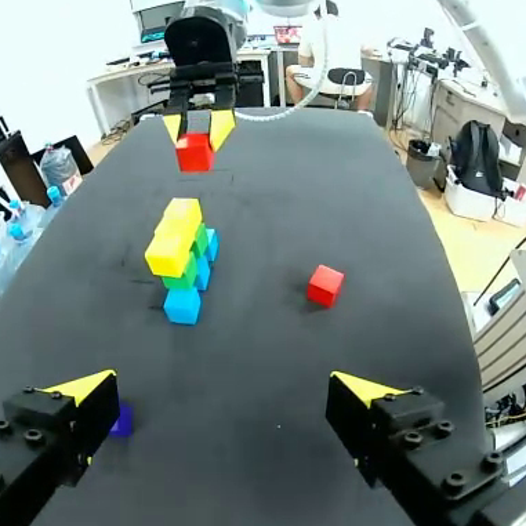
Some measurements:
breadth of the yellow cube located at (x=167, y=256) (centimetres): 4.1
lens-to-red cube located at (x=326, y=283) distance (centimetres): 29.6
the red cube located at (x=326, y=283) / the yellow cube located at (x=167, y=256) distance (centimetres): 16.7
